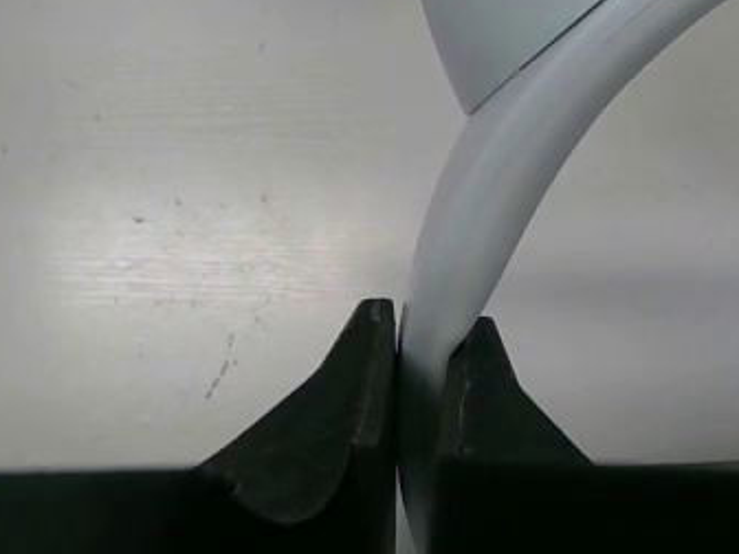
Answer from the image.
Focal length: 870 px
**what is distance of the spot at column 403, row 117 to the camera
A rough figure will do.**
About 0.55 metres.

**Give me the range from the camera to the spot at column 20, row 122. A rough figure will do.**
About 0.54 metres.

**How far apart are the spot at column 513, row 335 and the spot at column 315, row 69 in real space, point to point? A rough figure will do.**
About 0.21 metres.

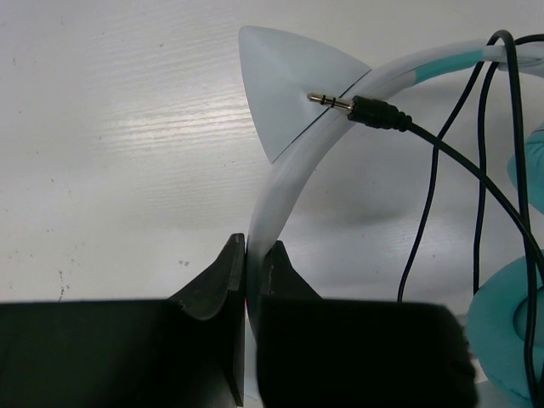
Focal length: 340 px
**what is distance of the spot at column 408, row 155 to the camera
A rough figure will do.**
About 0.27 metres.

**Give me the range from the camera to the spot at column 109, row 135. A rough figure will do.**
About 0.27 metres.

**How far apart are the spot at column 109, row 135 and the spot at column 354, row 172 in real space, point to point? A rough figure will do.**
About 0.20 metres.

